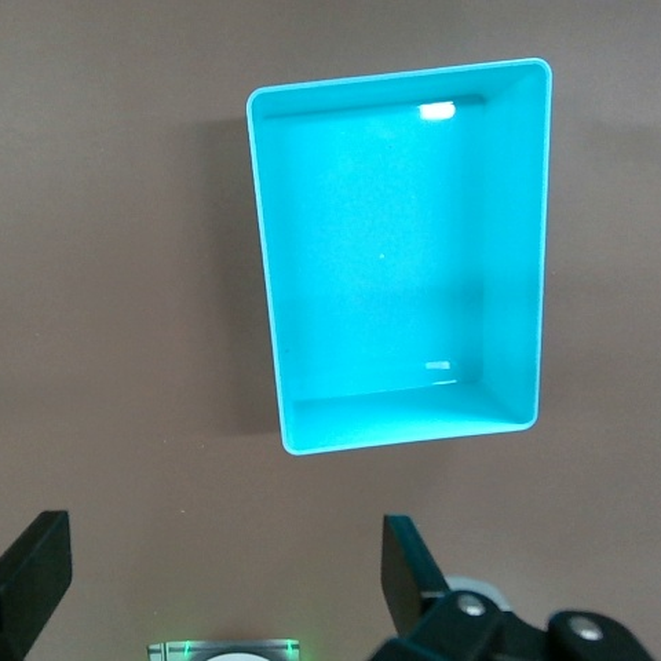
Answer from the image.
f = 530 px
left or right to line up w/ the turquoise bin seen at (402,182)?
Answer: It's right for the turquoise bin.
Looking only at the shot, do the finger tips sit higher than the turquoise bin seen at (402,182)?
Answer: No.
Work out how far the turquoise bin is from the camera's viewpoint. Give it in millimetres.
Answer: The depth is 530 mm.
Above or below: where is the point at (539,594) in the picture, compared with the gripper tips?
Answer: In the picture, the point at (539,594) is below the gripper tips.
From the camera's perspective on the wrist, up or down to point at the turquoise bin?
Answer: Looks like up.
